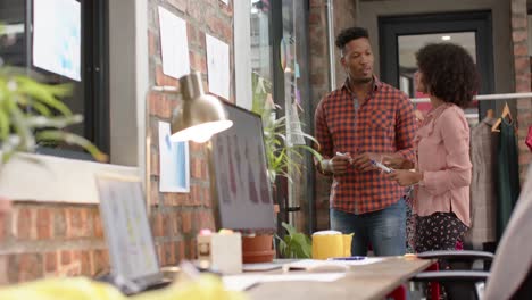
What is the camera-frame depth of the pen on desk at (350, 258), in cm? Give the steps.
Opposite edges: (330, 258), (365, 258)
True size across the line of sight ≈ 10.5 cm
Apparent size = 365 − 330 = 35 px
Focal length ≈ 890 px
Distance from the camera = focal length × true size / apparent size = 890 × 10.5 / 35 = 267.0 cm
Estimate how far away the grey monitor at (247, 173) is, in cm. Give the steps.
Opposite edges: (226, 100), (244, 231)
True size across the line of sight ≈ 35.1 cm
Apparent size = √((244 − 226)² + (231 − 100)²) = 132 px
Distance from the camera = focal length × true size / apparent size = 890 × 35.1 / 132 = 236.7 cm
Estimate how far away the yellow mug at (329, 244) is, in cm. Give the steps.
Opposite edges: (311, 244), (351, 244)
True size across the line of sight ≈ 13.0 cm
Apparent size = 351 − 311 = 40 px
Distance from the camera = focal length × true size / apparent size = 890 × 13.0 / 40 = 289.2 cm
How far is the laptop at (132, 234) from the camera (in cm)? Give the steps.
Opposite edges: (114, 176), (139, 291)
True size across the line of sight ≈ 22.9 cm
Apparent size = √((139 − 114)² + (291 − 176)²) = 118 px
Distance from the camera = focal length × true size / apparent size = 890 × 22.9 / 118 = 172.7 cm
